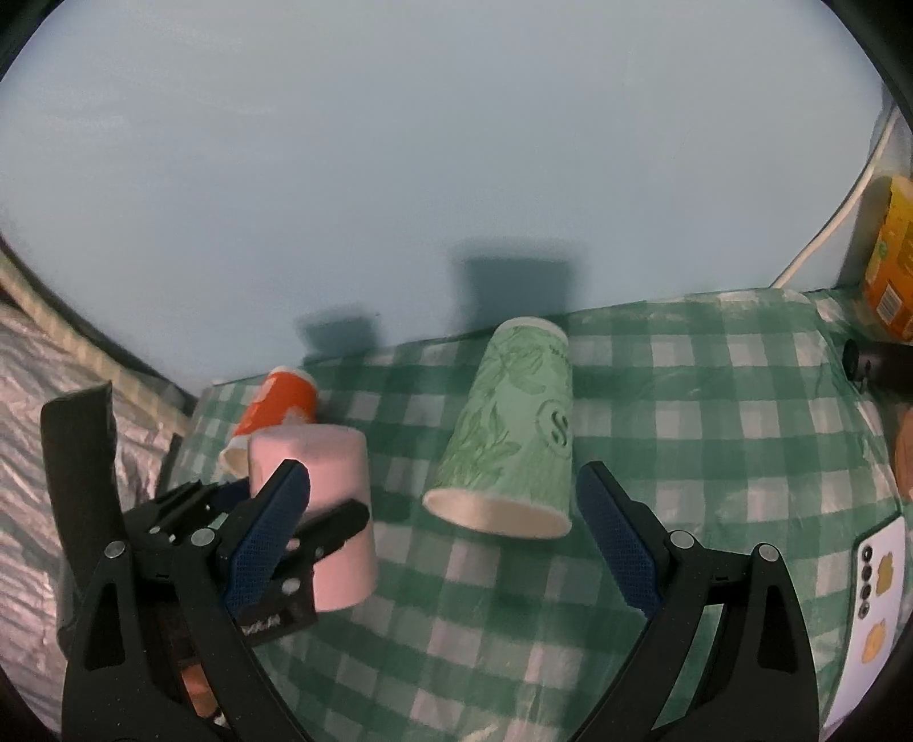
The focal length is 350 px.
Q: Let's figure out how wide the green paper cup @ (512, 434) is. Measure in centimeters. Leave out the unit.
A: 6.8
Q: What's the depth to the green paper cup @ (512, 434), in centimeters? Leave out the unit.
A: 17.5
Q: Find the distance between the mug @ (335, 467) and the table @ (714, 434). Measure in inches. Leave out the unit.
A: 9.4
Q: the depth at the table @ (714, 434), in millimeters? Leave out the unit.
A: 187
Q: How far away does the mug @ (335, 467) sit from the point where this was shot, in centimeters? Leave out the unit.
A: 16.4
